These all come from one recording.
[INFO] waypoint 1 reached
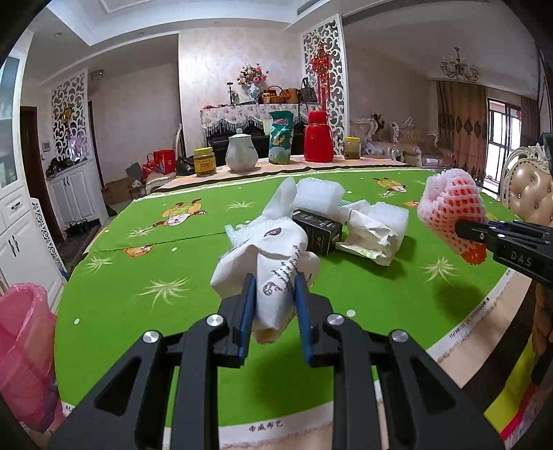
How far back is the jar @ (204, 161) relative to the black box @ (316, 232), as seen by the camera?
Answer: roughly 19.1 inches
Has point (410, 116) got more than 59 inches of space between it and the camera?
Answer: yes
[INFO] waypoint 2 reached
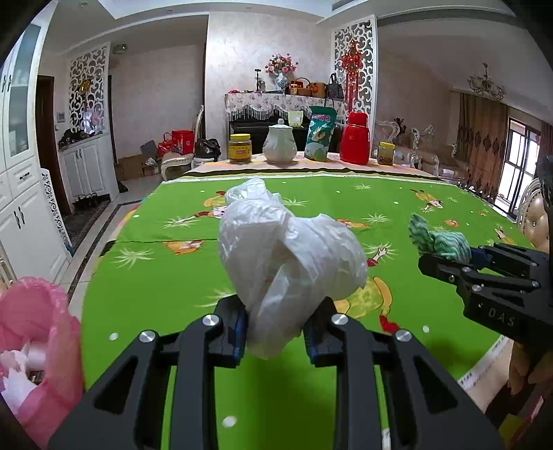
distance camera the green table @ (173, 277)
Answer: roughly 9.9 inches
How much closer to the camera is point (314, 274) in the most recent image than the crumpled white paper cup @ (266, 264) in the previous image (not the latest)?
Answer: 1.6 inches
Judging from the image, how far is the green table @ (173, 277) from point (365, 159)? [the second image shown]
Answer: roughly 35.0 inches
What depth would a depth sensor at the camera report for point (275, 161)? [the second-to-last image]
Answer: roughly 35.0 inches
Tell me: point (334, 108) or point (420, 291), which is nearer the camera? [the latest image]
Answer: point (420, 291)
